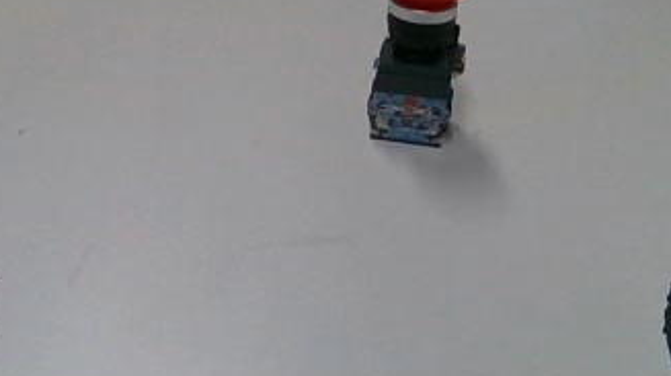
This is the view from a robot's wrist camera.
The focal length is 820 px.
The red-capped button located at (x=421, y=54) is positioned to the gripper's right.
The approach depth from the fingertips to the red-capped button located at (x=421, y=54) is about twenty-four centimetres.
